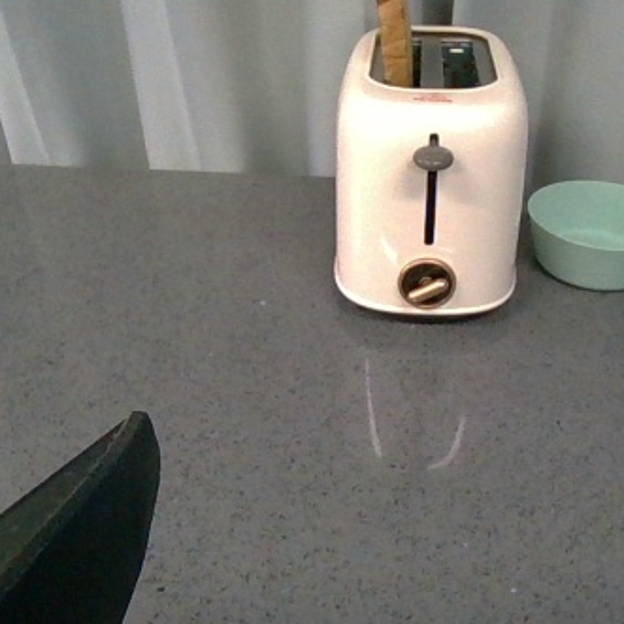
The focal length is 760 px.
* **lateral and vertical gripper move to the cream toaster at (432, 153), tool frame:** right 22 millimeters, down 92 millimeters
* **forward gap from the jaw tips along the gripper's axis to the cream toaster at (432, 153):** 364 millimeters
